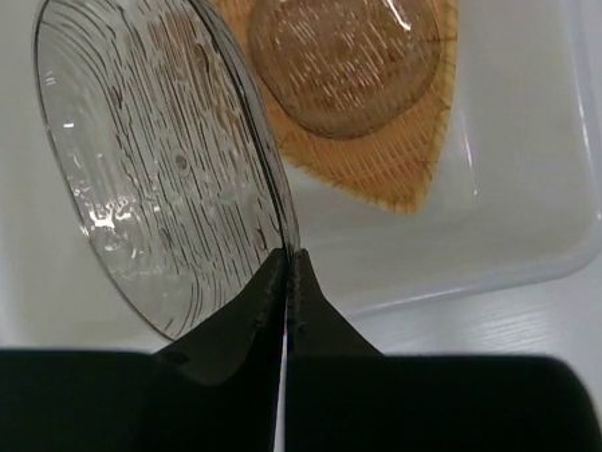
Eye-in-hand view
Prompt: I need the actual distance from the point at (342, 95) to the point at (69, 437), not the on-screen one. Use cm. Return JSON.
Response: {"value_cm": 40.3}

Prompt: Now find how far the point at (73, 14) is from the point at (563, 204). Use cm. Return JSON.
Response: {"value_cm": 32.5}

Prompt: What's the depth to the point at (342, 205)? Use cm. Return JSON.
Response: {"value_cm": 44.6}

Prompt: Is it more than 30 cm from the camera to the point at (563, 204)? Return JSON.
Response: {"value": true}

